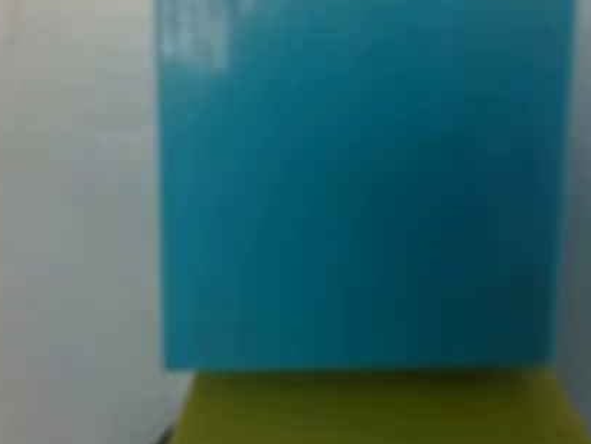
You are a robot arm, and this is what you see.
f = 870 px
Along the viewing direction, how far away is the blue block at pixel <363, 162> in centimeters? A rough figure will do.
9
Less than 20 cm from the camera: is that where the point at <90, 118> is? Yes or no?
yes
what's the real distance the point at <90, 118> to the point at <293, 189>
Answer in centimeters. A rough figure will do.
4
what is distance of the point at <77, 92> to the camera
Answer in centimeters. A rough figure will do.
12
